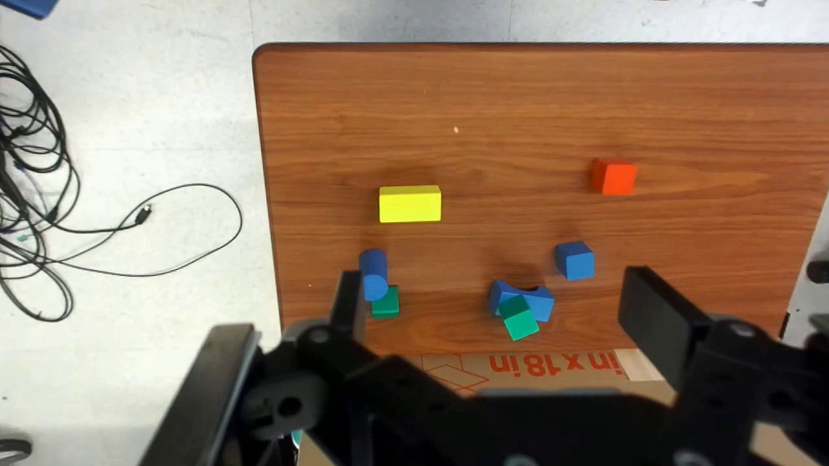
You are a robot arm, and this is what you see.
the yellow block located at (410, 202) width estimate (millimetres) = 37
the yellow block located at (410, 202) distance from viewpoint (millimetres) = 469
